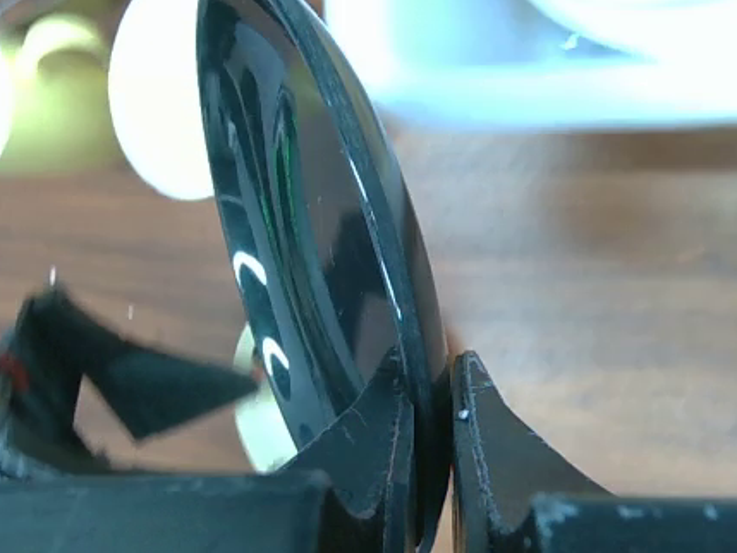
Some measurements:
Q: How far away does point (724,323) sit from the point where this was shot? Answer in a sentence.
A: Looking through the camera, point (724,323) is about 11.7 inches away.
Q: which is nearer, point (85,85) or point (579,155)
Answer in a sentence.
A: In the depth comparison of point (85,85) and point (579,155), the closer one is point (579,155).
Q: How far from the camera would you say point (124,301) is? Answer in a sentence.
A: Measured from the camera, point (124,301) is 19.9 inches away.
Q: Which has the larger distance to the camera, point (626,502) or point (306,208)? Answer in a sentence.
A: Measured from the camera, the farther of point (626,502) and point (306,208) is point (306,208).
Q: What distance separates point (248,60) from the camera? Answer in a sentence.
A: Seen from the camera, point (248,60) lies at a depth of 6.8 inches.
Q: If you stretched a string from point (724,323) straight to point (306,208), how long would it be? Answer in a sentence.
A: As the crow flies, point (724,323) to point (306,208) is 8.7 inches.
